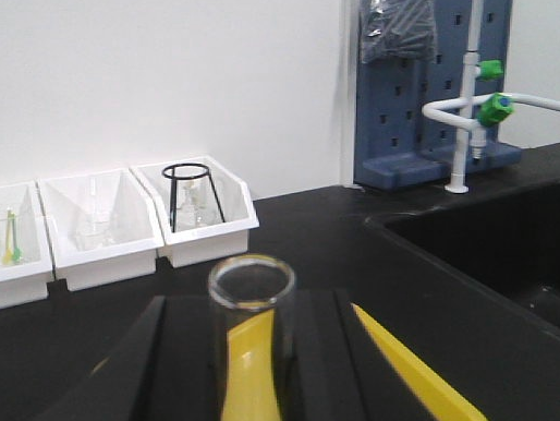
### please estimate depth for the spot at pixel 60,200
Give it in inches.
36.6 in

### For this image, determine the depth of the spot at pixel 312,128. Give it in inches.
45.0 in

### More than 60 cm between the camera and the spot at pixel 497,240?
Yes

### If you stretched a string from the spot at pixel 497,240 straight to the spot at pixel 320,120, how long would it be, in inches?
17.8 in

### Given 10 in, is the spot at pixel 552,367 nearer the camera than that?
No

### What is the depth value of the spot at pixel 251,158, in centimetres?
110.0 cm

